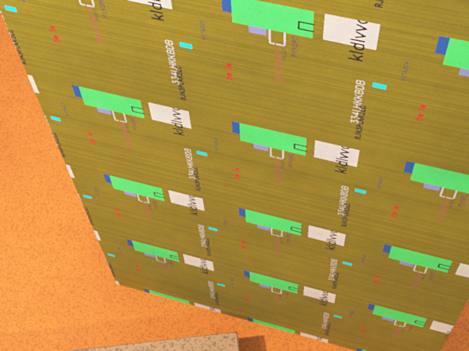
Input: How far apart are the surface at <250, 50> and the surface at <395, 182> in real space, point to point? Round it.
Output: The estimated distance from the surface at <395, 182> to the surface at <250, 50> is 0.08 metres.
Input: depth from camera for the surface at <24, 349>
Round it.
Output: The camera is separated from the surface at <24, 349> by 0.48 metres.
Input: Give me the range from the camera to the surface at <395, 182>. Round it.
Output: The surface at <395, 182> lies at roughly 0.30 metres from the camera.
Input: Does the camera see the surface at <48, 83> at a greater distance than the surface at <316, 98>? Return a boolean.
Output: true
